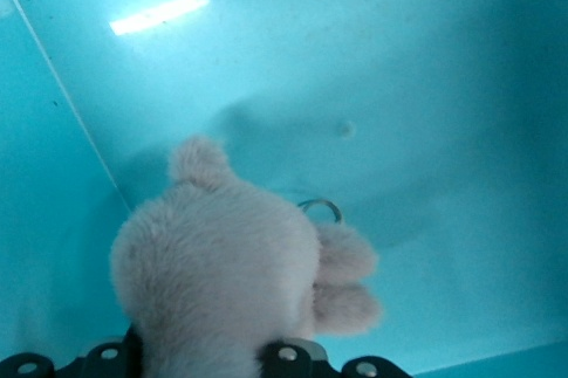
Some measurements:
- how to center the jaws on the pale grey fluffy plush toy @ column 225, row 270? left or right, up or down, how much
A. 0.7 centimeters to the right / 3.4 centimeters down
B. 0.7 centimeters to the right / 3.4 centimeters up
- B.
